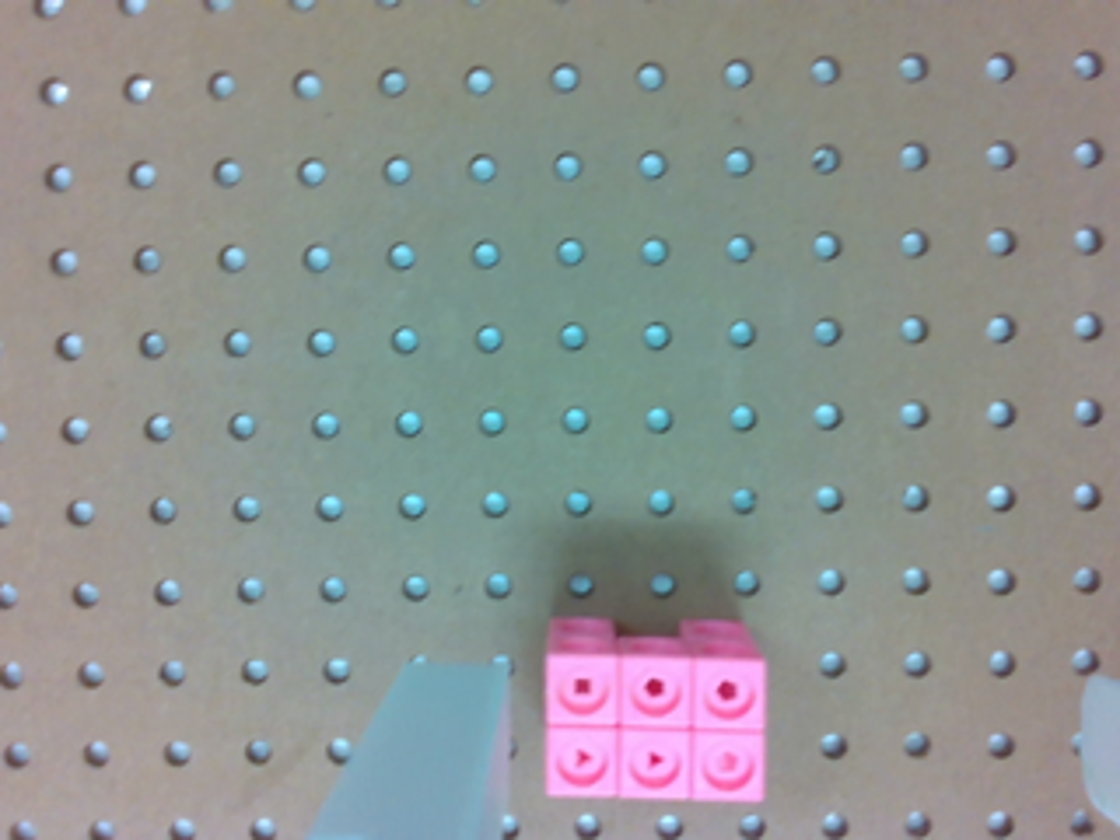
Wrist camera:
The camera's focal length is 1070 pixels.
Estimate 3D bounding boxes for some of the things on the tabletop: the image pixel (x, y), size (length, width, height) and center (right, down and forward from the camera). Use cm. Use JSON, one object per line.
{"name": "pink plastic block", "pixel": [729, 670], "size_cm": [2.2, 1.9, 4.0], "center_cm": [4.5, 7.0, 30.7]}
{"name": "pink plastic block", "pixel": [582, 684], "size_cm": [2.1, 1.9, 4.0], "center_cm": [0.7, 6.9, 30.8]}

